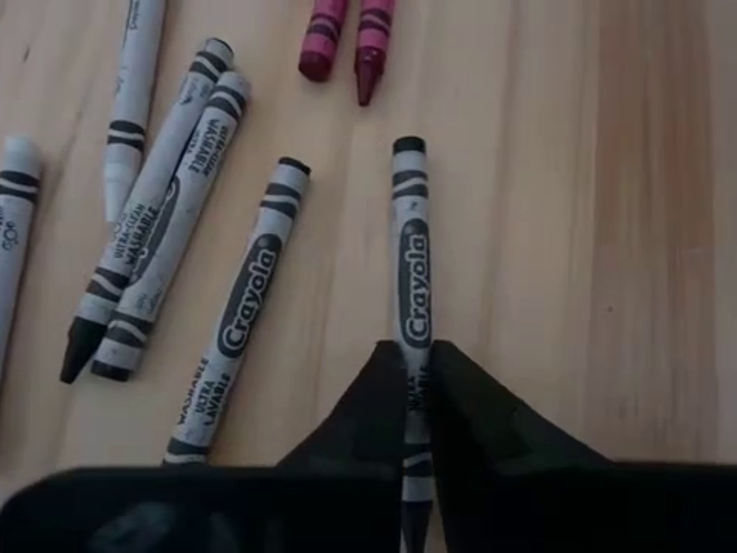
Is the grey crayon near [412, 277] less than 200 millimeters from the camera? Reply YES or NO.
YES.

How far does the camera sit from pixel [200, 115]? [millimeters]
103

How far off is pixel [456, 96] from whoever took this picture? [millimeters]
105

How far is pixel [532, 398] from where the picture was taken? [millimeters]
92

how far away is the grey crayon near [412, 277] from pixel [532, 398]
[millimeters]
32

How far does pixel [535, 261] lie from the point of view of this shot? [millimeters]
97

How far does pixel [278, 334] lie from the point of view of this shot? [millimeters]
96

